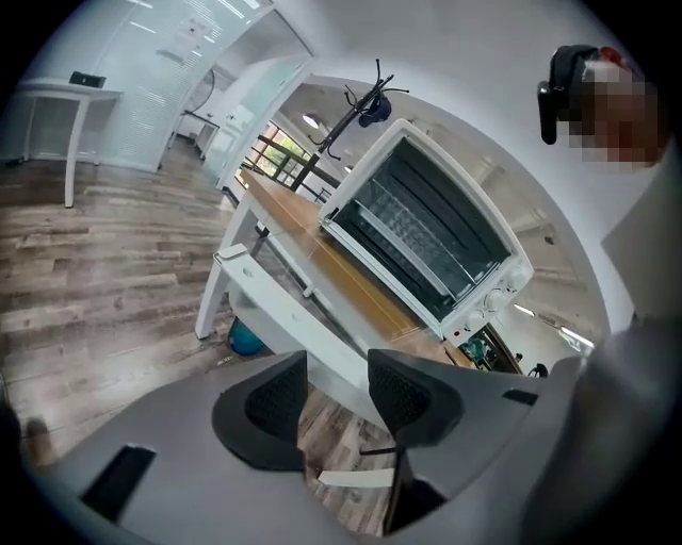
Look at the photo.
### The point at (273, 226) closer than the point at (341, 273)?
No.

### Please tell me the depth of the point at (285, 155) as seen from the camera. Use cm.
173.8

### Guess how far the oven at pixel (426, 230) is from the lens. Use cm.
29.0

